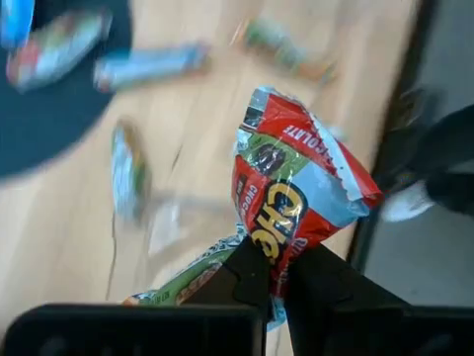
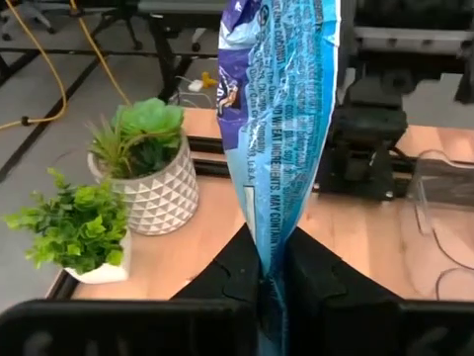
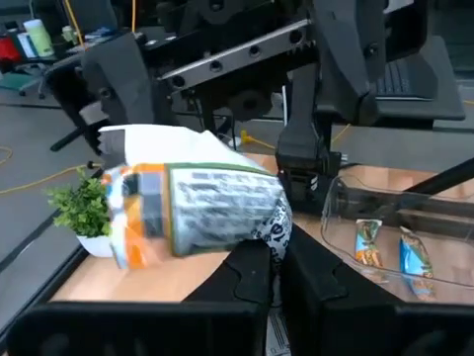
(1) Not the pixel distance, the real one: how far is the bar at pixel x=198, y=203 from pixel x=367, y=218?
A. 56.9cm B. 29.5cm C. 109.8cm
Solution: A
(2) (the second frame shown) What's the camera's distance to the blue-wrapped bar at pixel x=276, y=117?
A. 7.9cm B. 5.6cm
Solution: A
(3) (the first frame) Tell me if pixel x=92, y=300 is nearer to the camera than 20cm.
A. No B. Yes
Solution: A
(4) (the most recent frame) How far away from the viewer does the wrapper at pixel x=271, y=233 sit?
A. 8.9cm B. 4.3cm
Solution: A
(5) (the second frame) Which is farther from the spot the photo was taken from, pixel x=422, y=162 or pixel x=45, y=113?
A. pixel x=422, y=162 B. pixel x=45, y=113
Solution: B
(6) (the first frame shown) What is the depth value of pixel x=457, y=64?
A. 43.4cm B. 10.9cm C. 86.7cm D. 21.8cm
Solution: A
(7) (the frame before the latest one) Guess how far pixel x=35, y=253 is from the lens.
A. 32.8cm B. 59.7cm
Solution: A
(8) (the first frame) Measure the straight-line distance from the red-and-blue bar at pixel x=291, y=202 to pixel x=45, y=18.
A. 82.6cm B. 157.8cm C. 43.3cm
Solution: C
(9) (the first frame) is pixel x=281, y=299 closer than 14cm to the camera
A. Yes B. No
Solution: A
